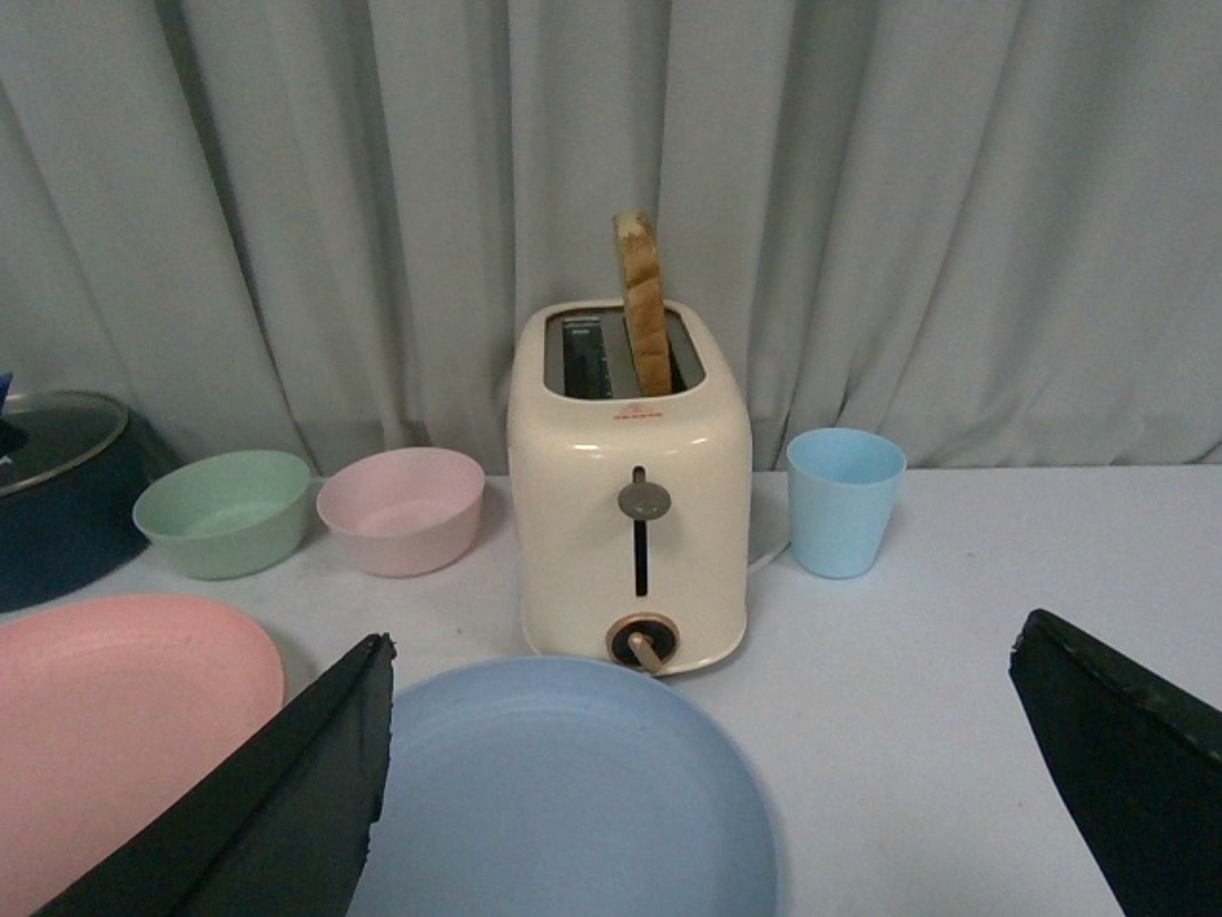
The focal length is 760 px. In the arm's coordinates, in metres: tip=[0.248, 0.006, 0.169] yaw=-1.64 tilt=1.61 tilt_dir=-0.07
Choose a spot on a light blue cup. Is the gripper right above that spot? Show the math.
Light blue cup: pixel (842, 520)
Where the gripper would land: below the image
Gap right in the image ≈ 0.132 m
Gap up in the image ≈ 0.337 m
Image right, in the arm's axes = (cos(yaw), sin(yaw)) = (cos(-1.64), sin(-1.64)) = (-0.069, -0.998)
Image up, in the arm's axes = (-sin(yaw), cos(yaw)) = (0.998, -0.069)
Move = gap right × image right + gap up × image up = 0.132 × (-0.069, -0.998) + 0.337 × (0.998, -0.069) = (0.327, -0.155) m
Goal = tip + move = (0.248, 0.006) + (0.327, -0.155) = (0.575, -0.149) m
Distance to move = √(0.327² + (-0.155)²) = 0.362 m
Lined up (within 0.02 m)? 0.362 ≥ 0.02, so no
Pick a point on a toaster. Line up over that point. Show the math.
Toaster: pixel (631, 486)
Where the gripper would land: below the image
Gap right in the image ≈ -0.003 m
Gap up in the image ≈ 0.229 m
Image right, in the arm's axes = (cos(yaw), sin(yaw)) = (cos(-1.64), sin(-1.64)) = (-0.069, -0.998)
Image up, in the arm's axes = (-sin(yaw), cos(yaw)) = (0.998, -0.069)
Move = gap right × image right + gap up × image up = -0.003 × (-0.069, -0.998) + 0.229 × (0.998, -0.069) = (0.229, -0.013) m
Goal = tip + move = (0.248, 0.006) + (0.229, -0.013) = (0.477, -0.007) m
Distance to move = √(0.229² + (-0.013)²) = 0.229 m
Lined up already (within 0.02 m)? 0.229 ≥ 0.02, so no
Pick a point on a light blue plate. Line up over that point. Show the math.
Light blue plate: pixel (558, 788)
Where the gripper would land: below the image
Gap right in the image ≈ -0.042 m
Gap up in the image ≈ 0.177 m
Image right, in the arm's axes = (cos(yaw), sin(yaw)) = (cos(-1.64), sin(-1.64)) = (-0.069, -0.998)
Image up, in the arm's axes = (-sin(yaw), cos(yaw)) = (0.998, -0.069)
Move = gap right × image right + gap up × image up = -0.042 × (-0.069, -0.998) + 0.177 × (0.998, -0.069) = (0.180, 0.030) m
Goal = tip + move = (0.248, 0.006) + (0.180, 0.030) = (0.428, 0.036) m
Distance to move = √(0.180² + 0.030²) = 0.182 m
Lined up already (within 0.02 m)? 0.182 ≥ 0.02, so no
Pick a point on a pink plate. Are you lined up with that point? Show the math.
Pink plate: pixel (128, 692)
Where the gripper would land: below the image
Gap right in the image ≈ -0.294 m
Gap up in the image ≈ 0.243 m
Image right, in the arm's axes = (cos(yaw), sin(yaw)) = (cos(-1.64), sin(-1.64)) = (-0.069, -0.998)
Image up, in the arm's axes = (-sin(yaw), cos(yaw)) = (0.998, -0.069)
Move = gap right × image right + gap up × image up = -0.294 × (-0.069, -0.998) + 0.243 × (0.998, -0.069) = (0.263, 0.277) m
Goal = tip + move = (0.248, 0.006) + (0.263, 0.277) = (0.511, 0.283) m
Distance to move = √(0.263² + 0.277²) = 0.382 m
Lined up (within 0.02 m)? 0.382 ≥ 0.02, so no
